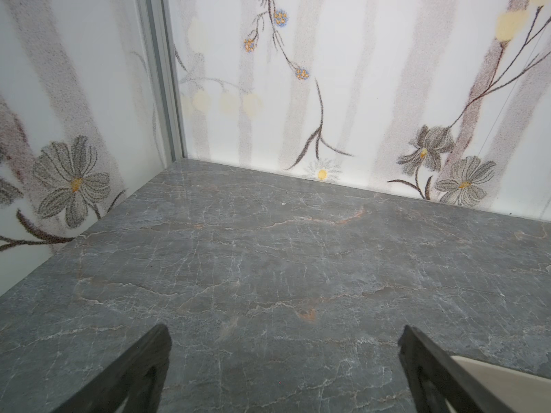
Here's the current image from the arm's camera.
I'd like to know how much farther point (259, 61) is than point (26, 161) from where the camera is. by 14.3 cm
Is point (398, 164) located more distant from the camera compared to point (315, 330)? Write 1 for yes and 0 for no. 1
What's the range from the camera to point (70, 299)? Close to 22.8 cm.
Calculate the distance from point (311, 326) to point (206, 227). Around 18.1 cm, point to point.
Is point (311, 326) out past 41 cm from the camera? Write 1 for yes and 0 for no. 0
